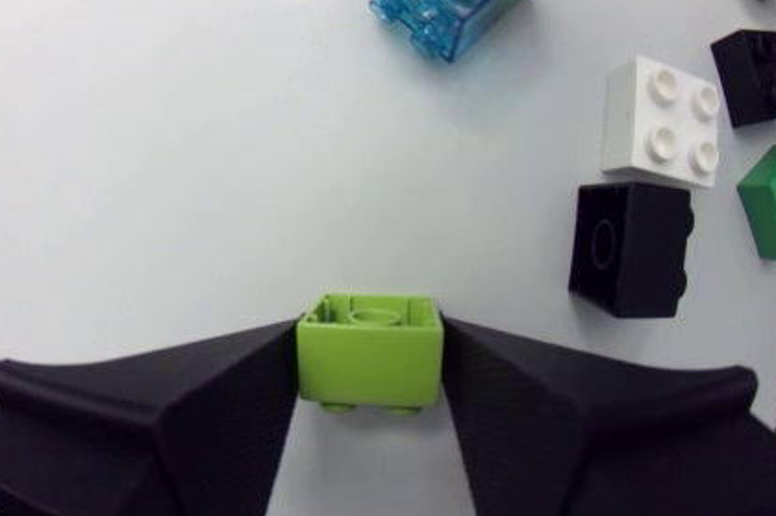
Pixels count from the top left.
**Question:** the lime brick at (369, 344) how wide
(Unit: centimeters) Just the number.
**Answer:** 3

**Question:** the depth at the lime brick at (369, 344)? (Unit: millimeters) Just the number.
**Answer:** 86

